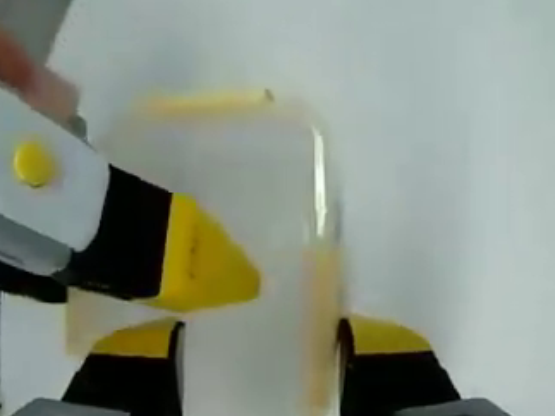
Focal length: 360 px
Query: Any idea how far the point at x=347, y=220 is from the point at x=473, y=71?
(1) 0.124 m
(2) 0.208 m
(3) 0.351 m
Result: (1)
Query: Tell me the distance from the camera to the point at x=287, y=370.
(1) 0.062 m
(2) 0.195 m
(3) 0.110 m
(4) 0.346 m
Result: (2)
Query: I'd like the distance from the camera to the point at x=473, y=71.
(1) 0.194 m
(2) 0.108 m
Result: (1)
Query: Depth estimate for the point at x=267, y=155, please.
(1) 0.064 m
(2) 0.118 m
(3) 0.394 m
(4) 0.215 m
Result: (4)
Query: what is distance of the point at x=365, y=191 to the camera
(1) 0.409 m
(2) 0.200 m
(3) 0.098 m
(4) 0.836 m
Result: (2)
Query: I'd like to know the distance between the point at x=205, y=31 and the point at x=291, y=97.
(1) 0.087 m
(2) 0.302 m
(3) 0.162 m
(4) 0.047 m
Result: (1)
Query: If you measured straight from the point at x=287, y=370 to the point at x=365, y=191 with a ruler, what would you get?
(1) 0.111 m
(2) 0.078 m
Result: (1)
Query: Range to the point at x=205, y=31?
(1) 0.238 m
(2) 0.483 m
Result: (1)
